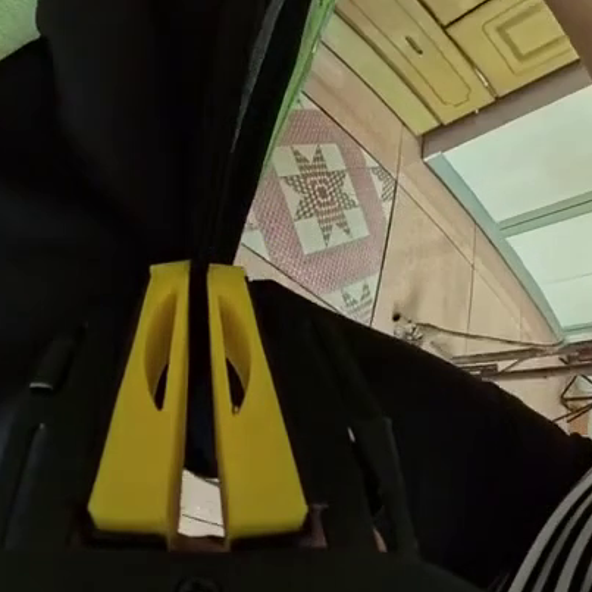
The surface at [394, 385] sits 10 inches from the camera.
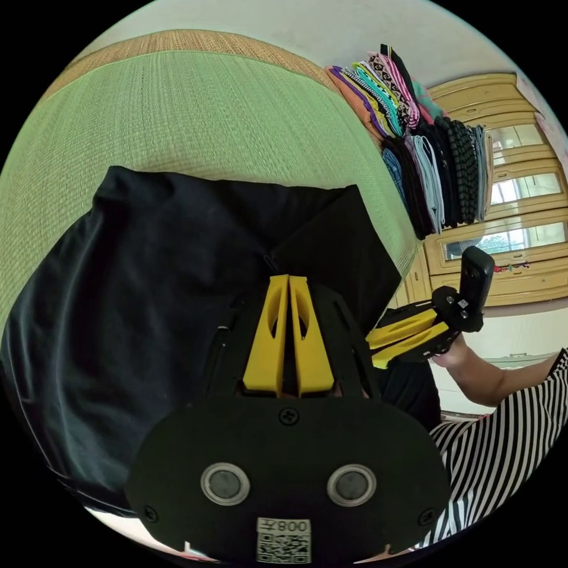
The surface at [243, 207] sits 7 inches from the camera.
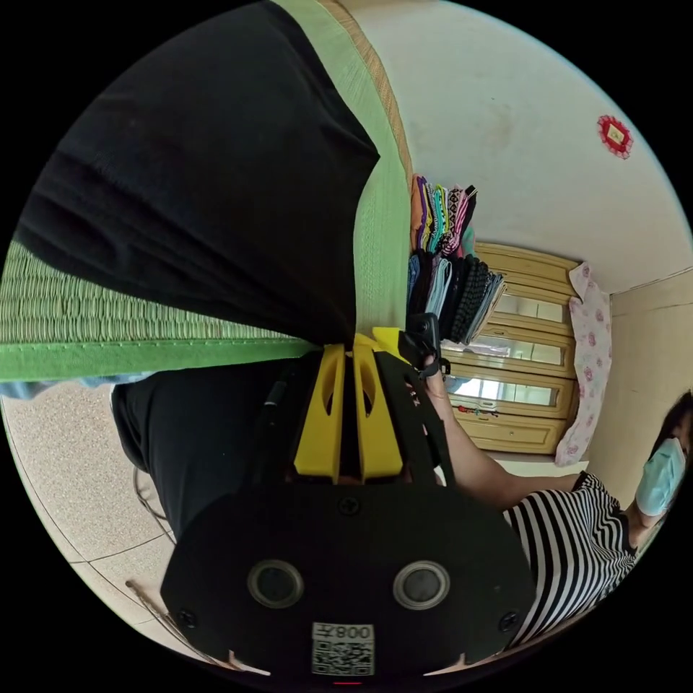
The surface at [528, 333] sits 52 inches from the camera.
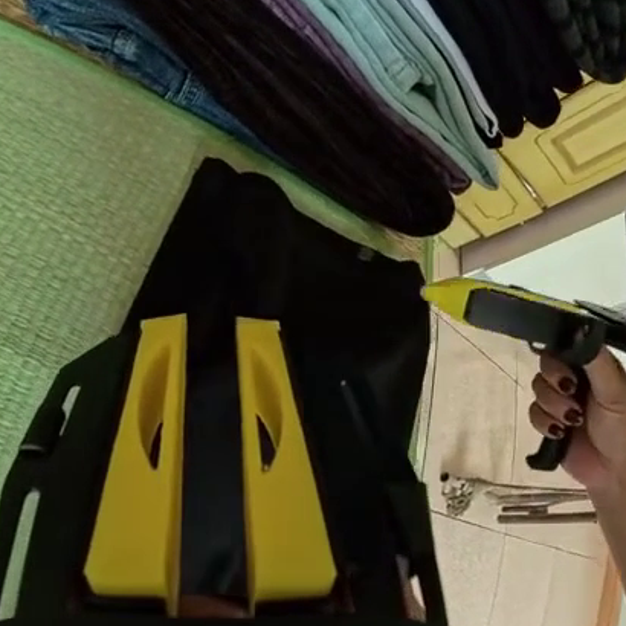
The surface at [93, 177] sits 9 inches from the camera.
